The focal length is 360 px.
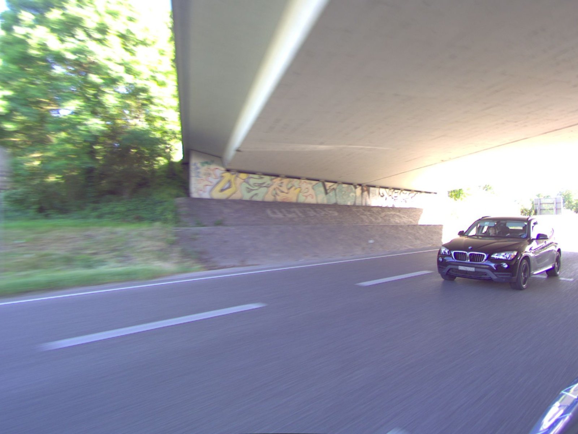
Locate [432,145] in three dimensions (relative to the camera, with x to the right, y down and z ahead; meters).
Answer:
(7.59, -3.64, 19.05)

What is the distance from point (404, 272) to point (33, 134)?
1771cm

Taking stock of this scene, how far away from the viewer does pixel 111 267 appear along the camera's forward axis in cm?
891

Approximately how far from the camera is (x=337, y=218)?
1043 inches

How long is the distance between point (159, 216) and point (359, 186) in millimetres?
20035

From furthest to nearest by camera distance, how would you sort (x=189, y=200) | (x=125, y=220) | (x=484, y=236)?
(x=189, y=200) → (x=125, y=220) → (x=484, y=236)

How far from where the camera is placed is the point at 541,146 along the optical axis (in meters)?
19.9

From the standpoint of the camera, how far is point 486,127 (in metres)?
15.8

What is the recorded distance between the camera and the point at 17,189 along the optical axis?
15.8m

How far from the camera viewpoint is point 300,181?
2814cm

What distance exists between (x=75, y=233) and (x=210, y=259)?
184 inches

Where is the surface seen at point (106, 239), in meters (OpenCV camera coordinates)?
(-6.39, 0.77, 12.49)

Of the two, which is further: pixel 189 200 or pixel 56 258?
pixel 189 200

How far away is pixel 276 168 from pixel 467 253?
18.1 meters

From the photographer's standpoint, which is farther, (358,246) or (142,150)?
(358,246)

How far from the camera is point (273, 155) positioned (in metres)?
20.6

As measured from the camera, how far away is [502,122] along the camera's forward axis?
587 inches

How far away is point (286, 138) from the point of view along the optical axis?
16.8m

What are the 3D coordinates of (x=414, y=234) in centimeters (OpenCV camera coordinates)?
(839, 114, 2410)

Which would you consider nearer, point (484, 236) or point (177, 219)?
point (484, 236)

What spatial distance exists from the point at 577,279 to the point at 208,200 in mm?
17572

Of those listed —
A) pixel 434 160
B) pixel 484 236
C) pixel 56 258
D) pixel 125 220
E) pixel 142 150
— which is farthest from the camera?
pixel 434 160

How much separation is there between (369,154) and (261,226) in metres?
8.05
